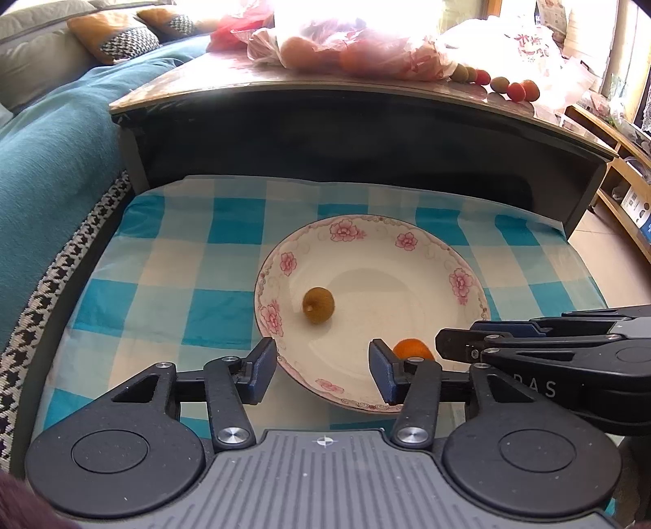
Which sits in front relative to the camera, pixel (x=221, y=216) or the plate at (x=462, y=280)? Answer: the plate at (x=462, y=280)
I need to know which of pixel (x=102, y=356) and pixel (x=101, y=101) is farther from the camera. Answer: pixel (x=101, y=101)
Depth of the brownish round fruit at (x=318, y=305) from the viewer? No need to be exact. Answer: roughly 0.23 metres
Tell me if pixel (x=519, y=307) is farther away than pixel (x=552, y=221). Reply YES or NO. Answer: NO
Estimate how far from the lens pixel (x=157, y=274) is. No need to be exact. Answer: roughly 0.26 metres
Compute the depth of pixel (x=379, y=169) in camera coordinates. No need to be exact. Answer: roughly 0.31 metres
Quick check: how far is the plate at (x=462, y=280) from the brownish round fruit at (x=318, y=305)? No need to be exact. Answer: roughly 0.13 metres
